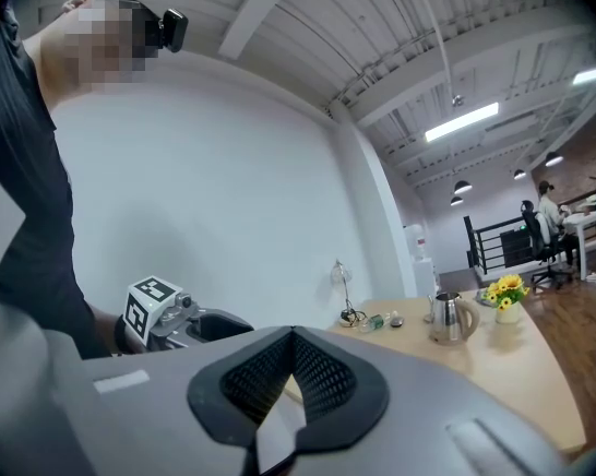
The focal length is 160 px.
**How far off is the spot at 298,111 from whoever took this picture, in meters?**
1.420 meters.

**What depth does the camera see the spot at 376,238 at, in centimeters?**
150.1 centimeters.

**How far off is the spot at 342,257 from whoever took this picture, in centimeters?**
121.2 centimeters.

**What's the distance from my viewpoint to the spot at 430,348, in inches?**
17.2 inches.

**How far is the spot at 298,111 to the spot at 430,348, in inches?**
78.0 inches.

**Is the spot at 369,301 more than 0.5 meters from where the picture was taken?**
Yes.

